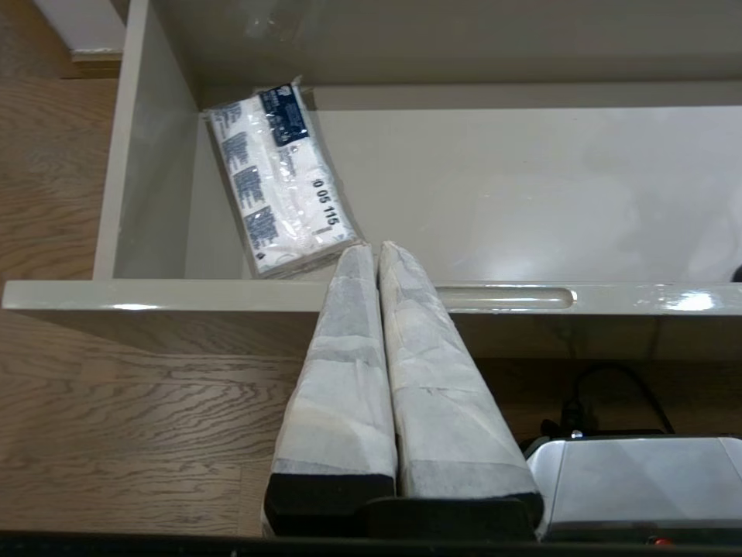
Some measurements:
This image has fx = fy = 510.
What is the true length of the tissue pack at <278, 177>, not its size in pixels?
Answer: 19.4 centimetres
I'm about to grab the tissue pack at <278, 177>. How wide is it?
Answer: 10.3 centimetres
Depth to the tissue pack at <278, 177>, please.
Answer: 50.6 centimetres
